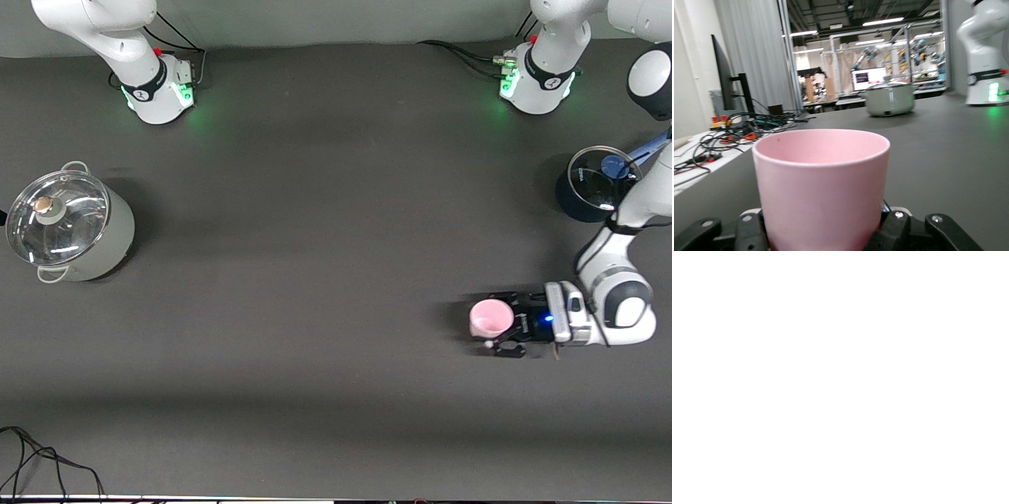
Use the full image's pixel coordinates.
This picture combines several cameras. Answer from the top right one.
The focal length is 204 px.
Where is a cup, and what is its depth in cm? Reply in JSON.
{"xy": [823, 188], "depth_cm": 7.7}
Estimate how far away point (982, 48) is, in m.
0.853
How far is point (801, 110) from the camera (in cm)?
157.7
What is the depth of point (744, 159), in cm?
59.2
